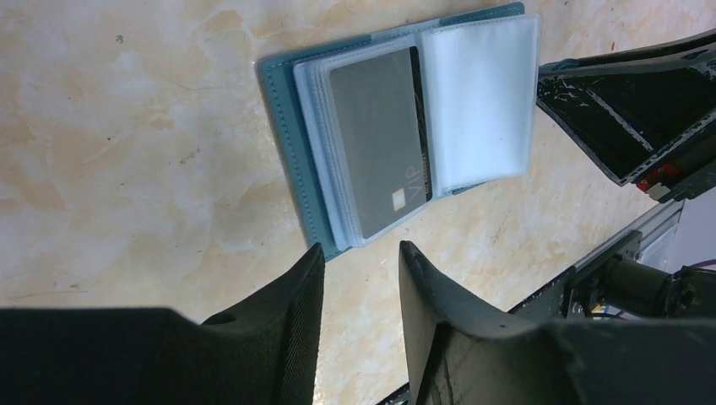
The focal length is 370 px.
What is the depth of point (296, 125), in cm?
16.6
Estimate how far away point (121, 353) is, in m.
0.032
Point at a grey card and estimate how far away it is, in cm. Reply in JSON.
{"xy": [376, 83], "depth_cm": 17.7}
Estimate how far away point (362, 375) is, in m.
0.245
